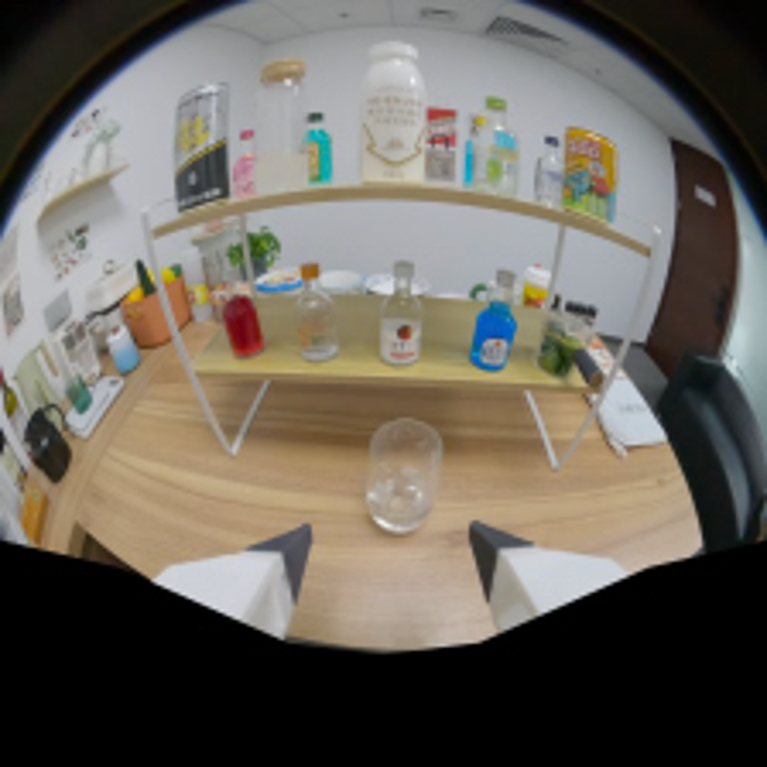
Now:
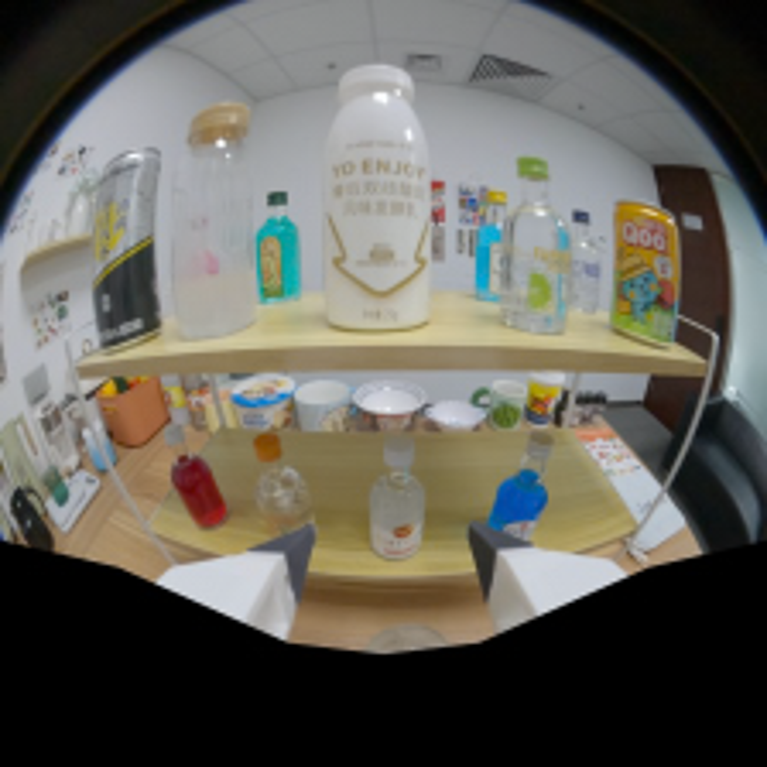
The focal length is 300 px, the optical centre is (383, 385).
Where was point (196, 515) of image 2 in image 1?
[238, 346]
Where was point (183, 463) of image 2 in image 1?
[234, 298]
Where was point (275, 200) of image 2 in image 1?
[314, 118]
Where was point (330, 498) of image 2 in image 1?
[348, 332]
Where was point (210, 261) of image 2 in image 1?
[286, 147]
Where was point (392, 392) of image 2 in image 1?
hidden
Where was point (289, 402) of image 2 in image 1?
hidden
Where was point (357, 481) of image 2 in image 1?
[370, 323]
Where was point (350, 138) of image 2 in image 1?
[378, 86]
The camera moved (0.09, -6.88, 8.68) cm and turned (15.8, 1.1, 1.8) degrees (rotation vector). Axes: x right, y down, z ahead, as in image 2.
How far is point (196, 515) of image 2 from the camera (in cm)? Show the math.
Match in image 1: (238, 346)
Lens distortion: too large to triangulate
Depth by eye ≈ 20.1 cm
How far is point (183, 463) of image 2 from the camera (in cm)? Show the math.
Match in image 1: (234, 298)
Lens distortion: too large to triangulate
Depth by eye ≈ 19.4 cm
